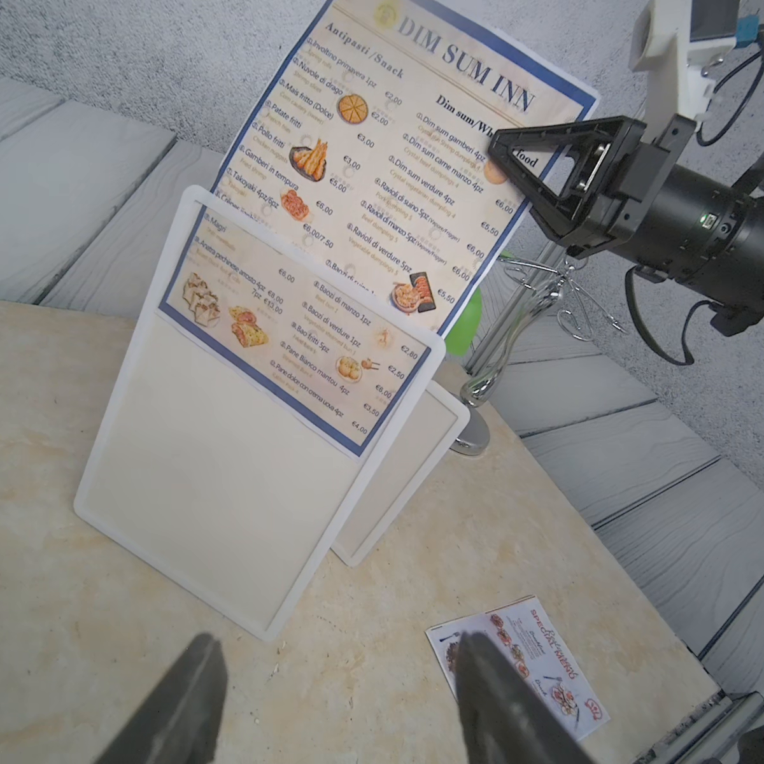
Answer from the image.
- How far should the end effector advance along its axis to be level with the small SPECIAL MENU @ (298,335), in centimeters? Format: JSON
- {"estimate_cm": 24.5}
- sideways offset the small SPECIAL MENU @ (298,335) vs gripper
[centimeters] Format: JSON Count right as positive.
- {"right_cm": -2.2}
